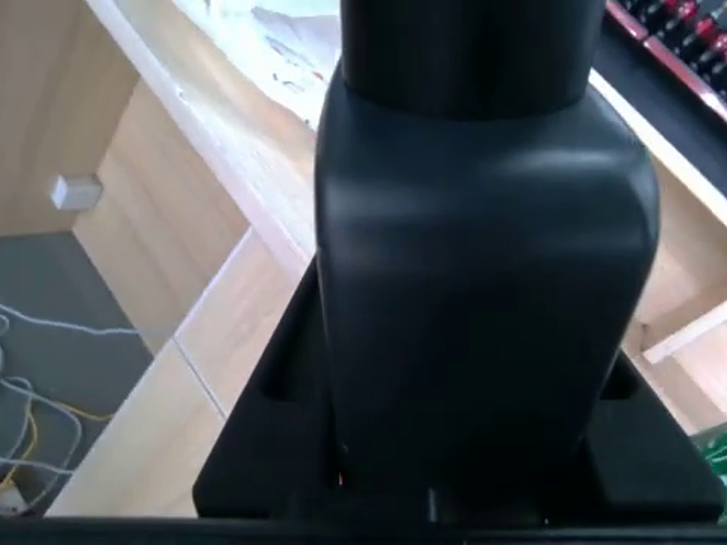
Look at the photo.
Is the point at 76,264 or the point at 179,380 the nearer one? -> point at 179,380
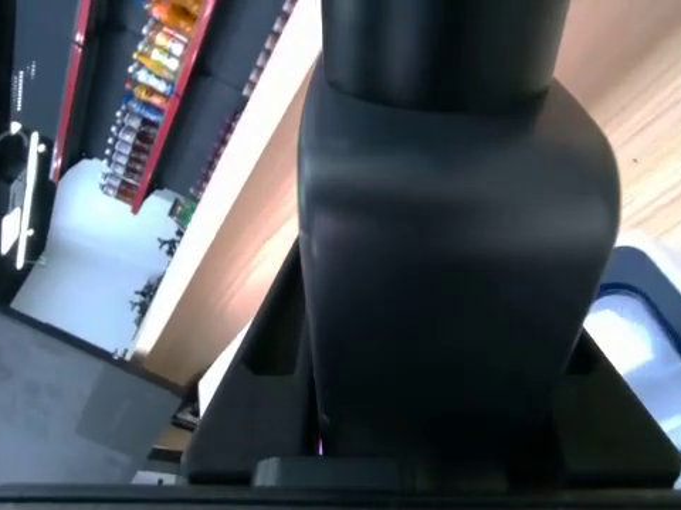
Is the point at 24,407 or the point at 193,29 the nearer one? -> point at 24,407
